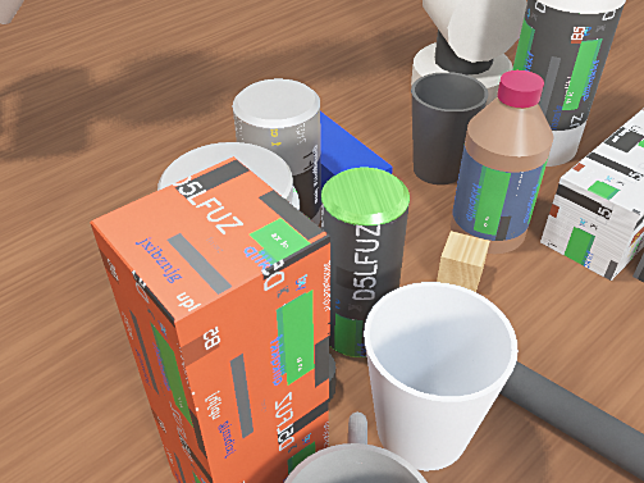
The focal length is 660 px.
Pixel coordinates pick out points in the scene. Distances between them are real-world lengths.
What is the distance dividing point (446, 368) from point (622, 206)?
184mm

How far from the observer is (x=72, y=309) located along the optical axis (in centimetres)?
50.5

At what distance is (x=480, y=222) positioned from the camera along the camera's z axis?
531 mm

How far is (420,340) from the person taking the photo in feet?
1.374

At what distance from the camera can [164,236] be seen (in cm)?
25.5

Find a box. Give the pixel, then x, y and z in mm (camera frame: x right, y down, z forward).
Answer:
(225, 337), at (-36, 36, 248)

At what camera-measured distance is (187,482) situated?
369 millimetres

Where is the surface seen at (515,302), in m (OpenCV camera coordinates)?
(0.148, 0.047, 0.510)

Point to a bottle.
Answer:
(503, 164)

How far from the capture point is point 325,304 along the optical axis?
0.281 metres

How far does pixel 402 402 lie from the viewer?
35.1 centimetres

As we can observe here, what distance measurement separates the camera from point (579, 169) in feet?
1.697

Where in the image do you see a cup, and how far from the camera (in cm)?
(443, 126), 56.4 cm

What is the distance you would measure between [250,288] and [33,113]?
1.867 feet

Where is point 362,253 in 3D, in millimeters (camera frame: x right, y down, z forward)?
(24, 7, 397)

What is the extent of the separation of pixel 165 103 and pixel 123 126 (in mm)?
58

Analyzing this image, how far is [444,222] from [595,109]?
10.03 inches
